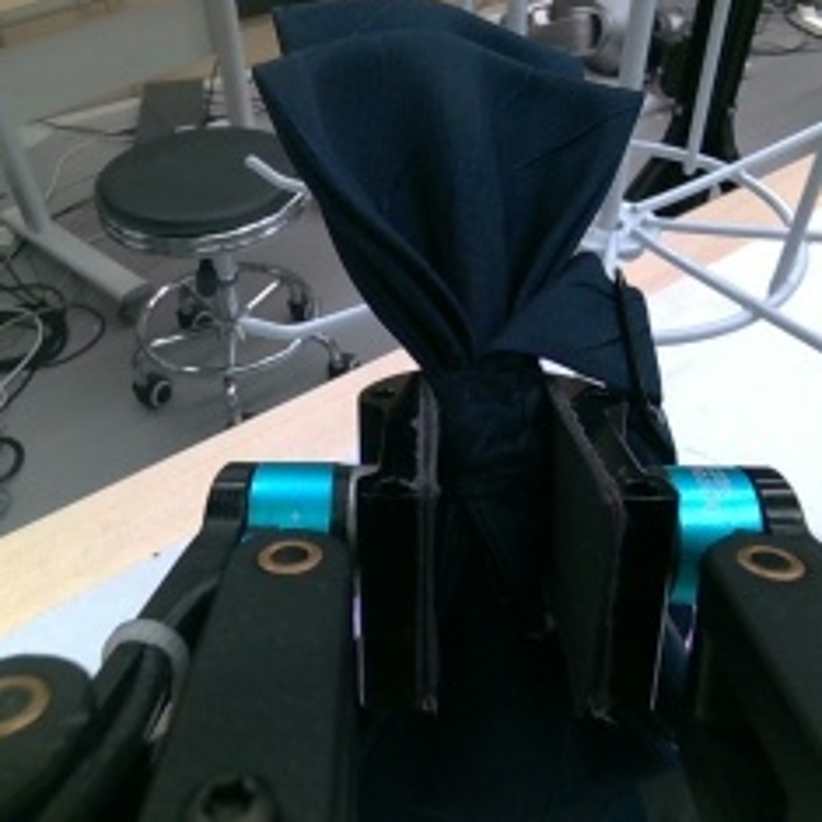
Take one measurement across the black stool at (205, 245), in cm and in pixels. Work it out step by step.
True size ~ 43.5 cm
Edge pixels: (172, 134), (243, 372)
Apparent size = sqrt((243 - 172)**2 + (372 - 134)**2) = 248 px
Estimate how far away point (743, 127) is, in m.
2.163
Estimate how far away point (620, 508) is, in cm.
7.6
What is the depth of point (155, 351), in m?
1.424
